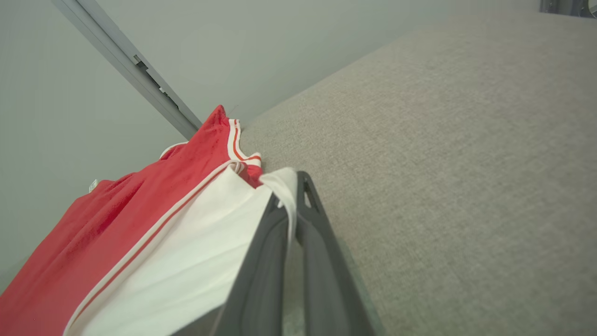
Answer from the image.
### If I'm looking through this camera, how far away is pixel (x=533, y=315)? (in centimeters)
8.1

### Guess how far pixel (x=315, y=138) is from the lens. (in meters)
0.216

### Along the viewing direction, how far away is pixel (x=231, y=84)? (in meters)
0.559

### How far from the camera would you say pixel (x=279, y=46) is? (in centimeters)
52.7

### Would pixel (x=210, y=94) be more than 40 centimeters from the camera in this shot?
yes

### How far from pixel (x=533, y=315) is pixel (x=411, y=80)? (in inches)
7.7

